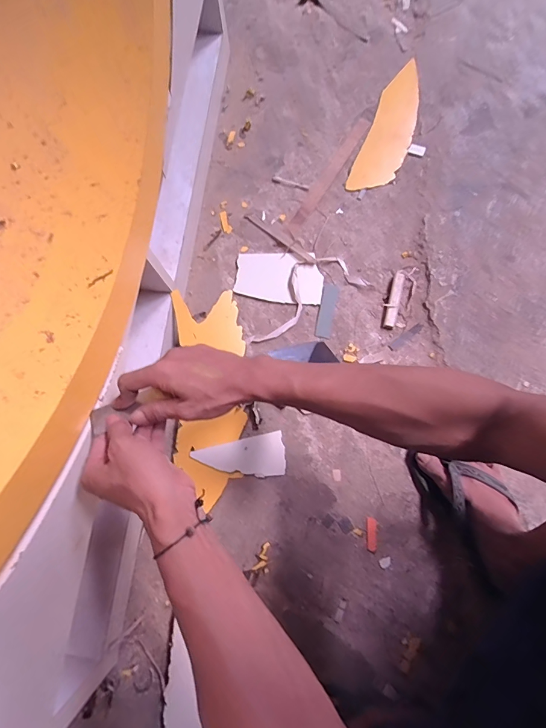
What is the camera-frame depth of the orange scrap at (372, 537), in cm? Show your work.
Opposite edges: (371, 517), (371, 552)
Actual size across the line of sight: about 5.9 cm
Apparent size = 552 - 517 = 35 px
Focal length: about 360 px
Distance = focal length * actual size / apparent size = 360 * 5.9 / 35 = 60.7 cm
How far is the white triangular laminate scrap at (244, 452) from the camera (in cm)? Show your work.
Opposite edges: (190, 457), (282, 437)
Actual size across the line of sight: about 16.6 cm
Apparent size = sqrt((282 - 190)^2 + (457 - 437)^2) = 94 px
Distance = focal length * actual size / apparent size = 360 * 16.6 / 94 = 63.6 cm
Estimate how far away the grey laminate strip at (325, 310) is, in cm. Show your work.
Opposite edges: (333, 283), (321, 338)
Actual size across the line of sight: about 10.9 cm
Apparent size = sqrt((333 - 321)^2 + (338 - 283)^2) = 56 px
Distance = focal length * actual size / apparent size = 360 * 10.9 / 56 = 70.1 cm
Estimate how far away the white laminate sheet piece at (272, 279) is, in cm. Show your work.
Opposite edges: (236, 274), (324, 283)
Actual size across the line of sight: about 17.5 cm
Apparent size = sqrt((324 - 236)^2 + (283 - 274)^2) = 88 px
Distance = focal length * actual size / apparent size = 360 * 17.5 / 88 = 71.6 cm
